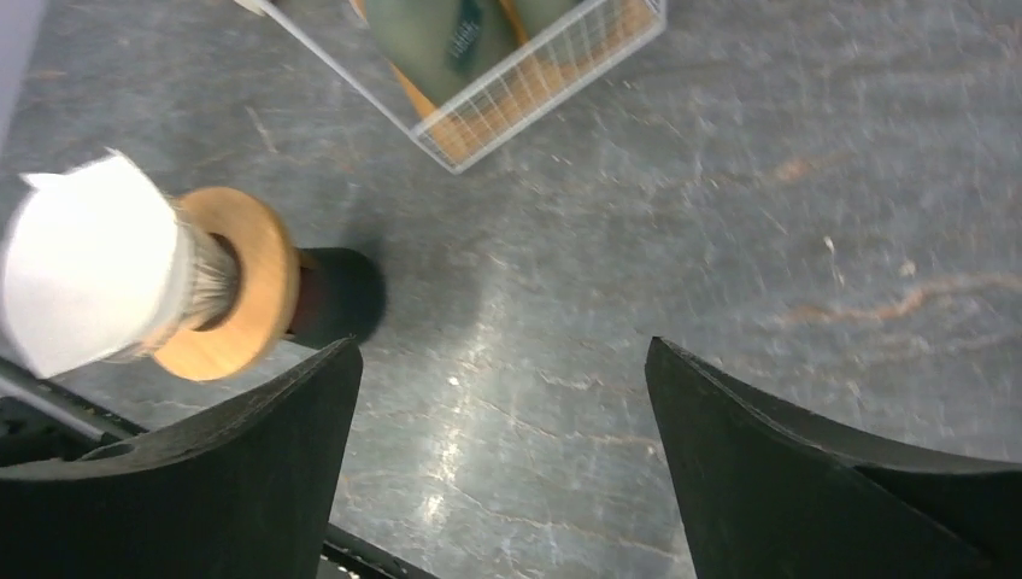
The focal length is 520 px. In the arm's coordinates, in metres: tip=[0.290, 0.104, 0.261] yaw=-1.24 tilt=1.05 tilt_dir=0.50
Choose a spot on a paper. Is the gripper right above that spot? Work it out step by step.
Paper: pixel (94, 240)
Spot straight below the gripper: (604, 359)
Error right in the picture: about -0.207 m
Error up in the picture: about 0.055 m
Picture right, in the arm's axes = (cos(yaw), sin(yaw)) = (cos(-1.24), sin(-1.24)) = (0.325, -0.946)
Picture up, in the arm's axes = (-sin(yaw), cos(yaw)) = (0.946, 0.325)
Move = error right * picture right + error up * picture up = -0.207 * (0.325, -0.946) + 0.055 * (0.946, 0.325) = (-0.015, 0.214) m
New position = tip + move = (0.290, 0.104) + (-0.015, 0.214) = (0.275, 0.318) m
Length of the move = sqrt((-0.015)^2 + 0.214^2) = 0.215 m
Lined up (within 0.02 m)? 0.215 >= 0.02, so no
